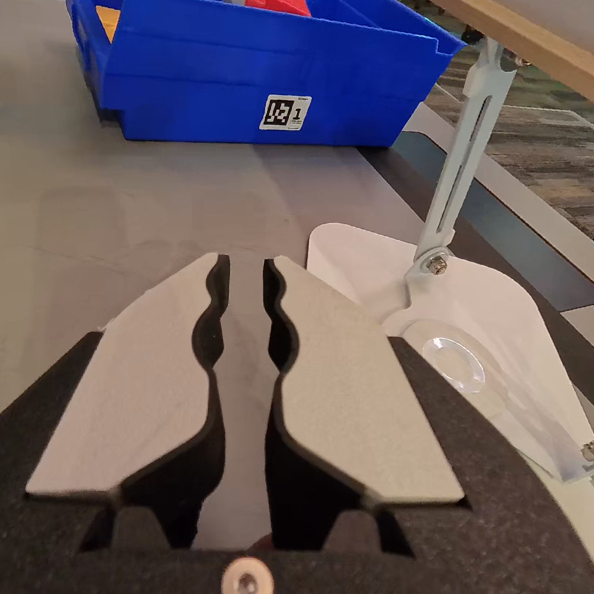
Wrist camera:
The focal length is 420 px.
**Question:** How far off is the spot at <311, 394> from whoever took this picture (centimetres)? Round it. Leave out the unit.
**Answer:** 8

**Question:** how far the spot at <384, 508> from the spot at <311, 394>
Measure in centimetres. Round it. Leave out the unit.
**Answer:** 2

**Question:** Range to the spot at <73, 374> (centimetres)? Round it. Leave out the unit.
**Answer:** 8

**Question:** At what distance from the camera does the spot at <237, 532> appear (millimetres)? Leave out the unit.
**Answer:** 158

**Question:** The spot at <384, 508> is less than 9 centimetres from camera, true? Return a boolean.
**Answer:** True

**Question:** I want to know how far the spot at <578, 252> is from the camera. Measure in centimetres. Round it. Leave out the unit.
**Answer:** 41

